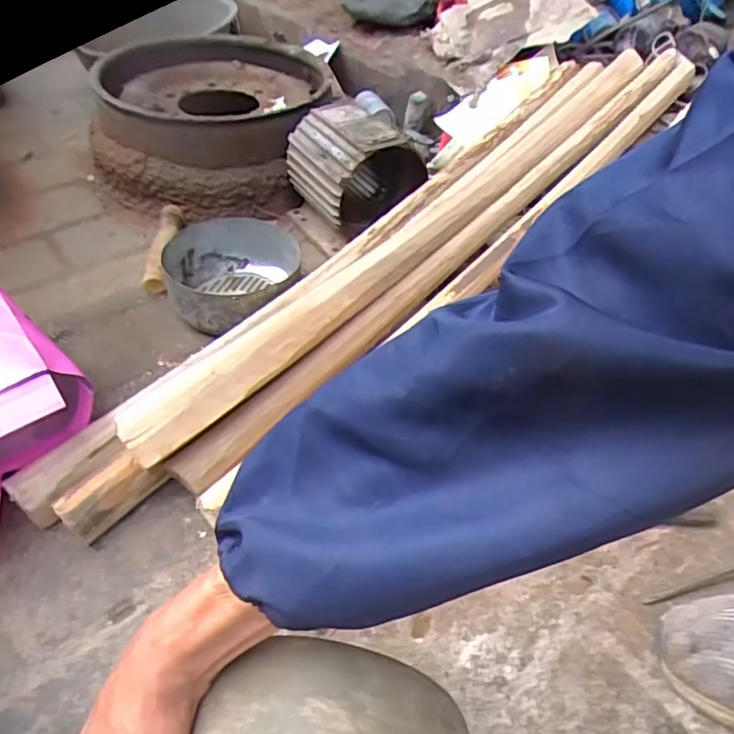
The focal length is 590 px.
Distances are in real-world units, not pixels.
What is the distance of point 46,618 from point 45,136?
1.034 metres

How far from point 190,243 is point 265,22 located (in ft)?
3.570

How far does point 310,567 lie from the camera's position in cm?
24.3

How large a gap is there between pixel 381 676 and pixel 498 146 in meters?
0.751

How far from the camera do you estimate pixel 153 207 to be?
969 mm

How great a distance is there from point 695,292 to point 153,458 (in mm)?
448

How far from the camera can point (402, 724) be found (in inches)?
11.55

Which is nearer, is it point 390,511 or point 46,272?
point 390,511

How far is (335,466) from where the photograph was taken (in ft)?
0.867

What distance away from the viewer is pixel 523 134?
845 mm

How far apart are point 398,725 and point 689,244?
25.7cm

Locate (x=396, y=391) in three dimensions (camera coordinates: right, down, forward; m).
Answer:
(0.012, 0.010, 0.238)

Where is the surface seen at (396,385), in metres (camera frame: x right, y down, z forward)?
(0.012, 0.008, 0.238)

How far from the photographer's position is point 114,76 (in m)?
1.092

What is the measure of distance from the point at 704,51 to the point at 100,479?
1167 mm

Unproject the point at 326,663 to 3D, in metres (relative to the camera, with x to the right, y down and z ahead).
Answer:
(-0.021, 0.156, 0.310)

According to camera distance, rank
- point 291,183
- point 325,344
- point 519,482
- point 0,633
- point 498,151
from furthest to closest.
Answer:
point 291,183, point 498,151, point 325,344, point 0,633, point 519,482

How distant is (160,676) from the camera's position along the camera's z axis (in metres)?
0.285

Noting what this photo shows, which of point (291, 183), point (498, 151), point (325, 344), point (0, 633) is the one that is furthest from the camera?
point (291, 183)

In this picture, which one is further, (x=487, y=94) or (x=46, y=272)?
(x=487, y=94)

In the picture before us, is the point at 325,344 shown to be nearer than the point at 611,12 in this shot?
Yes

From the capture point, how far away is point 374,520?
24.7 cm

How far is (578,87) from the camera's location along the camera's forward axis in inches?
36.41
